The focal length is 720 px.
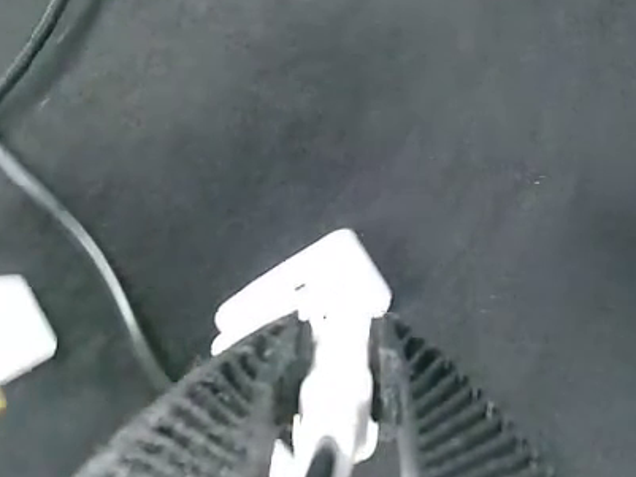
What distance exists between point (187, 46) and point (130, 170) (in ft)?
0.152

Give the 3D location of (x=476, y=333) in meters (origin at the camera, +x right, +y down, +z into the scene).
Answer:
(0.052, 0.031, 0.233)

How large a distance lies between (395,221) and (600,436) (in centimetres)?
9.6

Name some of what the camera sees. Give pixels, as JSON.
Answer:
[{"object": "white plug", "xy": [311, 300]}]

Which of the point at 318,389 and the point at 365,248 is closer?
the point at 318,389

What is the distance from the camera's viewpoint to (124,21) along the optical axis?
25.3 centimetres

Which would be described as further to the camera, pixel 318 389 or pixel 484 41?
pixel 484 41

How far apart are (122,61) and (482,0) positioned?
124mm

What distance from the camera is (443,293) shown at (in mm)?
235

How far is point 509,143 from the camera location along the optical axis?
23.2cm

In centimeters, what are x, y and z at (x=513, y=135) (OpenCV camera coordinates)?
(6.4, -3.4, 23.2)

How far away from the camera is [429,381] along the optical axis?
110 mm

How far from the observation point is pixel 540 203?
23.0cm

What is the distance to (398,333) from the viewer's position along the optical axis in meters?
0.125

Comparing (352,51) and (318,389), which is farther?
(352,51)

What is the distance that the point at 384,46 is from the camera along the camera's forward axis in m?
0.239

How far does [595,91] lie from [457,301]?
8.2cm

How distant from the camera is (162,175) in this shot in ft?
0.821
